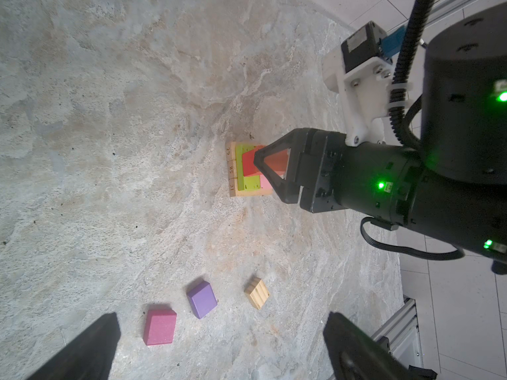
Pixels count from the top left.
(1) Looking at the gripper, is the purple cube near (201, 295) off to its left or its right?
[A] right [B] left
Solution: [B] left
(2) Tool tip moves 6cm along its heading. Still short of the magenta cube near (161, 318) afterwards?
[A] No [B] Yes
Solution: [B] Yes
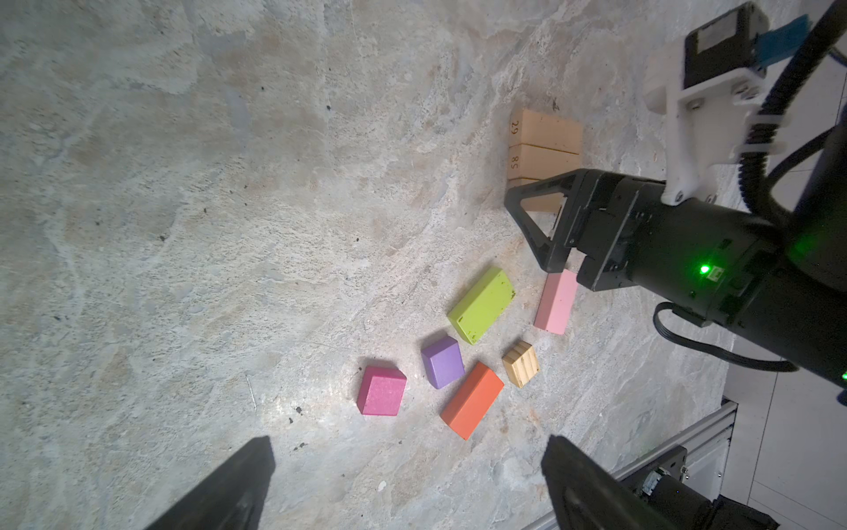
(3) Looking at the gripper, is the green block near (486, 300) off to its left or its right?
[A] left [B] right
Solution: [B] right
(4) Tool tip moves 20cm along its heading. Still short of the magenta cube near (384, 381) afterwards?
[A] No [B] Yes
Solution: [A] No
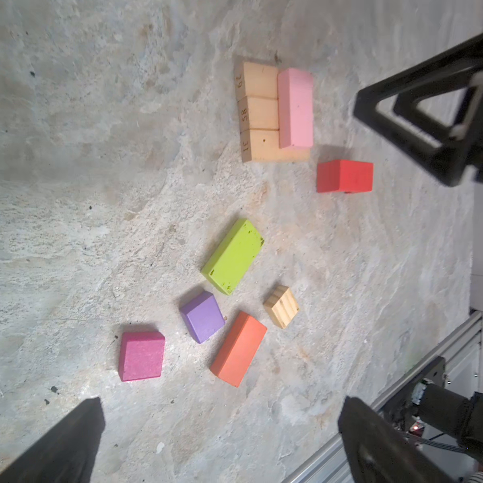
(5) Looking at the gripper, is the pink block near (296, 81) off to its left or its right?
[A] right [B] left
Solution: [A] right
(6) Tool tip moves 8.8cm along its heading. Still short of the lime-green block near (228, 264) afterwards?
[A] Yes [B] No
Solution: [A] Yes
